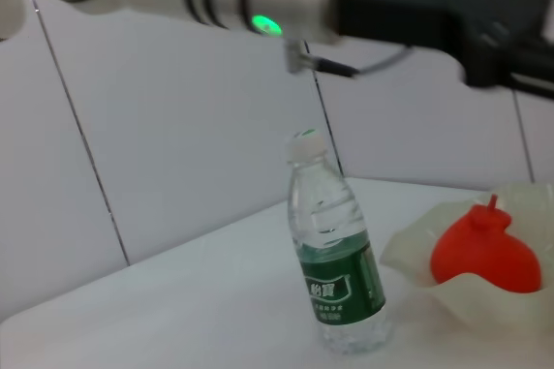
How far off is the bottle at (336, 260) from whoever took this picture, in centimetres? 44.9 centimetres.
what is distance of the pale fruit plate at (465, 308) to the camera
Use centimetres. 42.9 centimetres.
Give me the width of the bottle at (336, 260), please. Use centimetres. 5.8 centimetres.
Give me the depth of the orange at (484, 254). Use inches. 18.5 inches.
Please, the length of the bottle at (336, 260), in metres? 0.179 metres.
